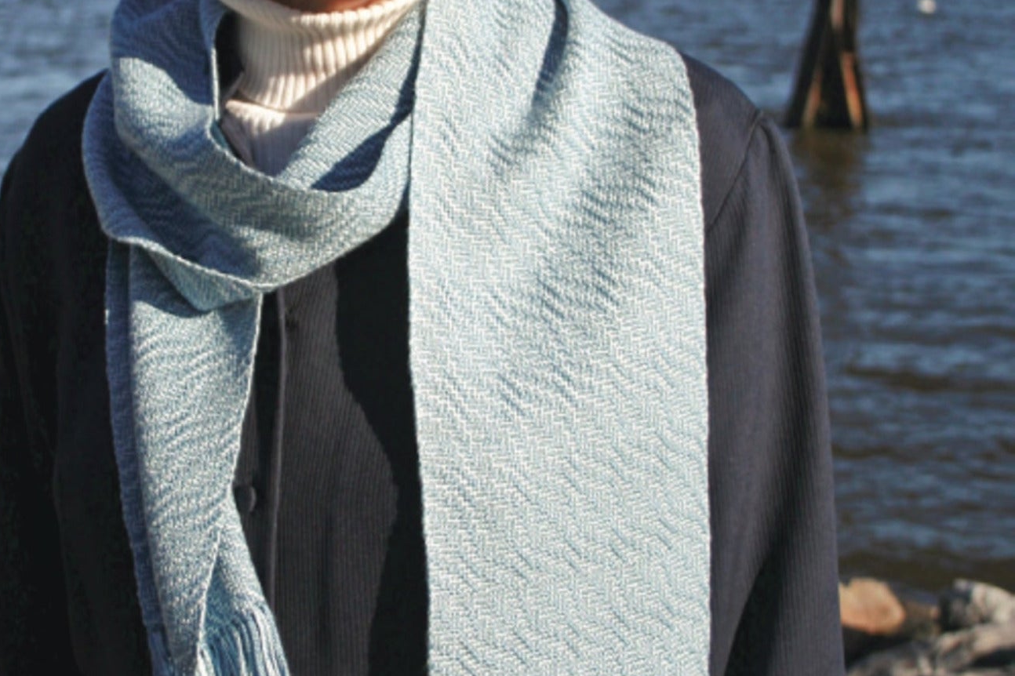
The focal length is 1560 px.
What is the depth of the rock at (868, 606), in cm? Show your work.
Endpoints: (840, 610), (905, 610)
Physical size ≈ 26.2 cm
Size in the image = 905 - 840 = 65 px
Distance from the camera = focal length · physical size / size in the image = 1560 · 26.2 / 65 = 628.8 cm
